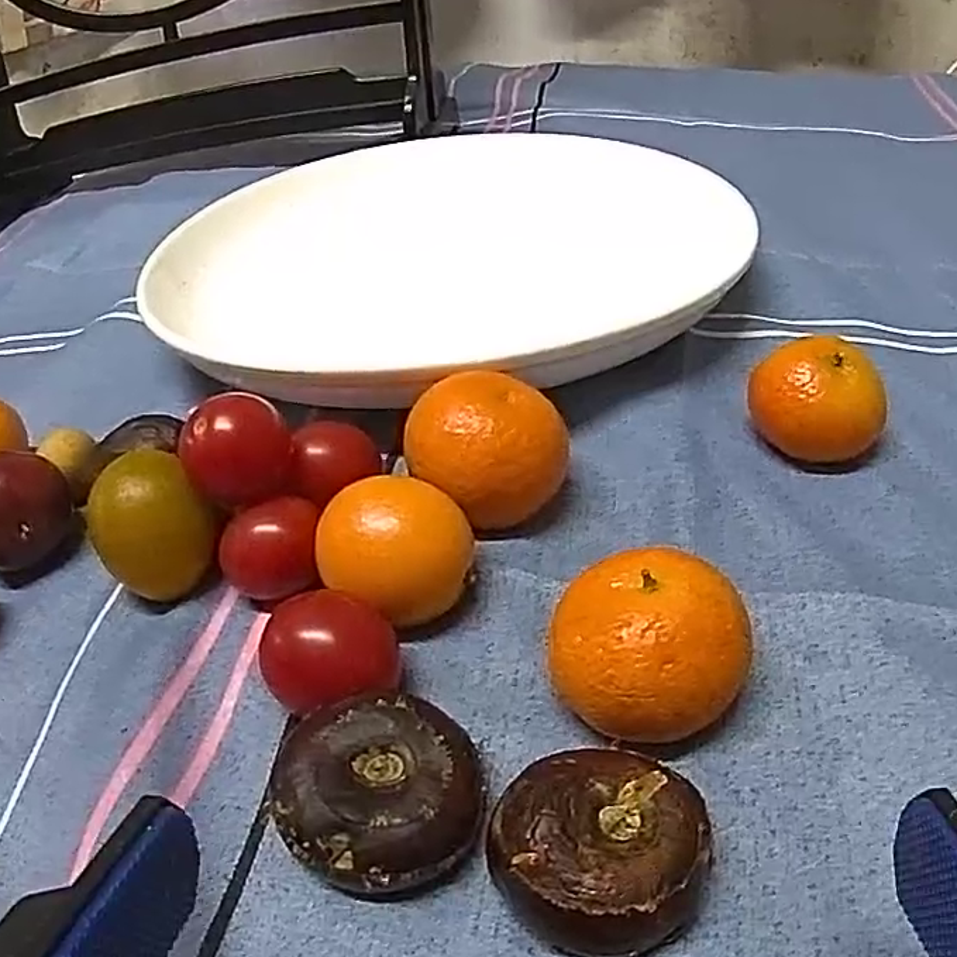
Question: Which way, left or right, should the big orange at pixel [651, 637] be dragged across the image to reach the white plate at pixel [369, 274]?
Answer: Left

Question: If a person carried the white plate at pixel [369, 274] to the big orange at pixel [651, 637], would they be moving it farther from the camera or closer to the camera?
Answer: Closer

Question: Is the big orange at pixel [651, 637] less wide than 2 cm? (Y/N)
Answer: N

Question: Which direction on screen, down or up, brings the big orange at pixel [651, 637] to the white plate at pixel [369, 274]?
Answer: Up

